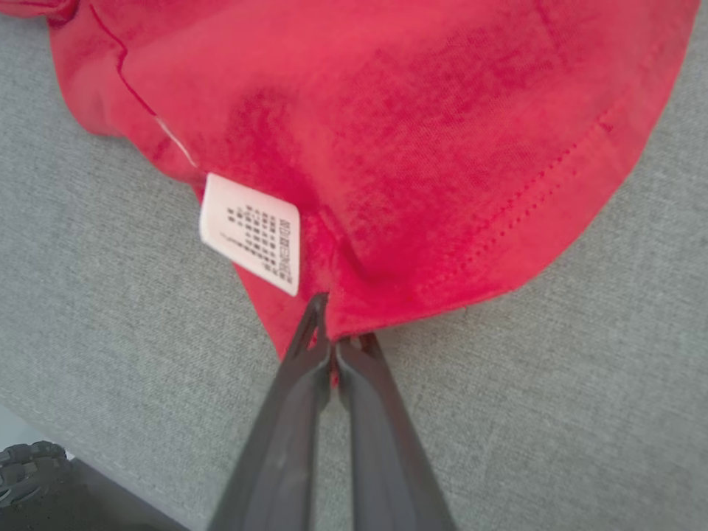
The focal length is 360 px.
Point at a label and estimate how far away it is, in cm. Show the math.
Position in the image: (251, 232)
Opposite edges: (200, 214), (299, 253)
Span in pixels = √((299 − 200)² + (253 − 214)²) = 106 px
Actual span ≈ 2.6 cm
Distance from the camera = focal length × actual span ÷ span in pixels = 360 × 2.6 ÷ 106 = 8.8 cm
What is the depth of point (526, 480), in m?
0.099
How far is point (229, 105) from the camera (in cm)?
8.4
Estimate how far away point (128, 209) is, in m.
0.128
